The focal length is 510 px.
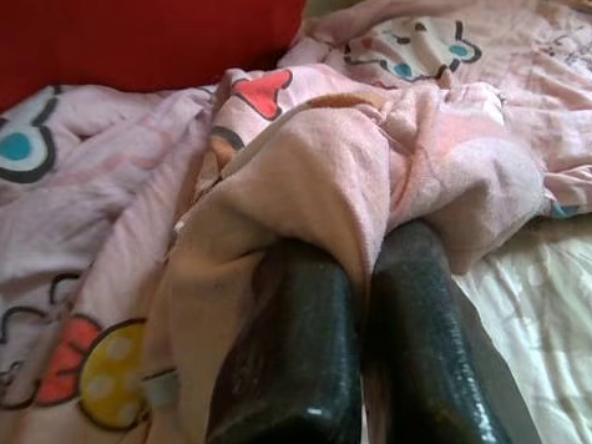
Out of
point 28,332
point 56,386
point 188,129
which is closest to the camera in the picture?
point 56,386

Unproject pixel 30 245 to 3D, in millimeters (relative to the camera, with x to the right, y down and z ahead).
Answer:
(-198, 17, 385)

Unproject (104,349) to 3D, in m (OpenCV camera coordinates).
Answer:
(-0.123, 0.082, 0.327)

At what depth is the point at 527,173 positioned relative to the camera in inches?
4.15

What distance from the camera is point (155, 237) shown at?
1.221ft

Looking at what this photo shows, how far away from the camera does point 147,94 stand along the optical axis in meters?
0.557

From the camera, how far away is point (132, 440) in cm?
30.9

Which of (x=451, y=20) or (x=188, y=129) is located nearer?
(x=188, y=129)

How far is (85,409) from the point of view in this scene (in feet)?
1.020

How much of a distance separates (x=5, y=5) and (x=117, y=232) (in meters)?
0.183

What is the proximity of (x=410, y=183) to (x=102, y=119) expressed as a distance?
44.8 cm

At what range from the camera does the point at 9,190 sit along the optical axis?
0.397 m

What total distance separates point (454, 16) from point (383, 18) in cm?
11.2

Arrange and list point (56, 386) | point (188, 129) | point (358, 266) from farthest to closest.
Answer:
point (188, 129)
point (56, 386)
point (358, 266)

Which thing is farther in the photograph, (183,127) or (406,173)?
(183,127)

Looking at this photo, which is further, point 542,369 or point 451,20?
point 451,20

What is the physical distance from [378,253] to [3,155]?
1.363ft

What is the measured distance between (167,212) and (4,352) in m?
0.151

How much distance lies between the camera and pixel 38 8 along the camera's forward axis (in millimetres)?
397

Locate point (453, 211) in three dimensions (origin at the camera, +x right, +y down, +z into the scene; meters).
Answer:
(0.029, -0.002, 0.092)

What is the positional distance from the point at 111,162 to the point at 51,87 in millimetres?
105

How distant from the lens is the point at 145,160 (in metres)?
0.440

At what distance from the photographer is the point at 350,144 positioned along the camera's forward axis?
79 mm
